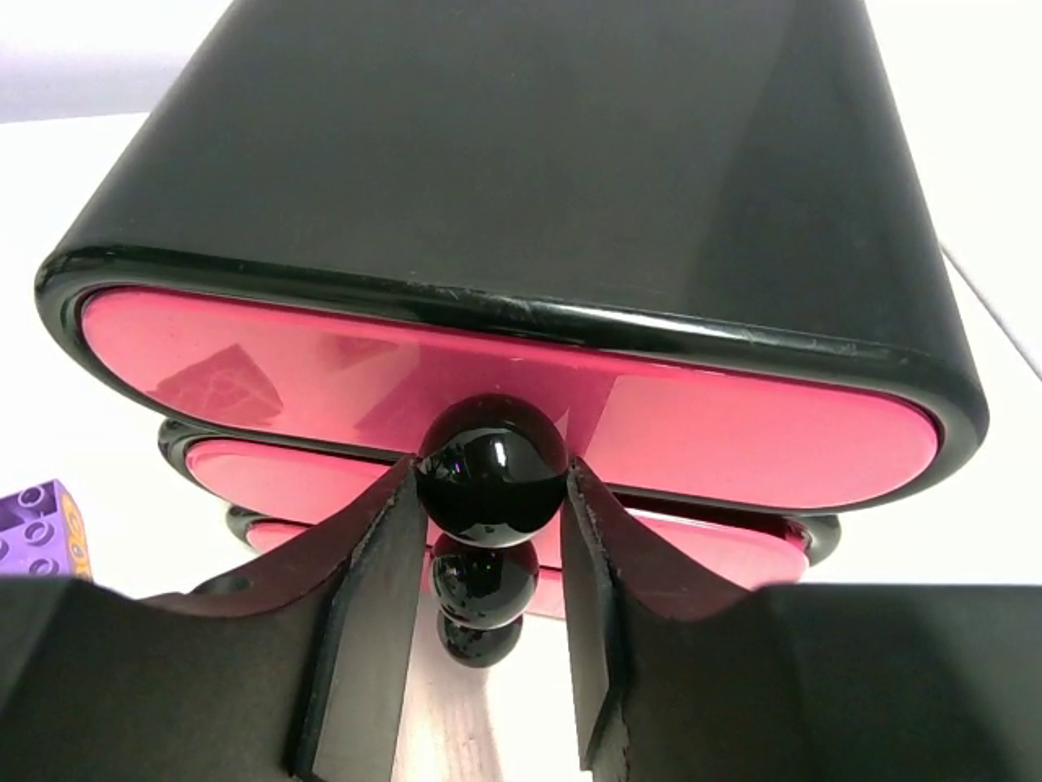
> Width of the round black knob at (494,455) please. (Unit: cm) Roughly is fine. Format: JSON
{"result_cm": 3}
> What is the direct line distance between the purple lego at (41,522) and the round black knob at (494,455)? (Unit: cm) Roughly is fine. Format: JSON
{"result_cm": 22}
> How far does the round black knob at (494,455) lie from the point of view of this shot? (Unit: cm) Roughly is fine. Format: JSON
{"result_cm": 12}
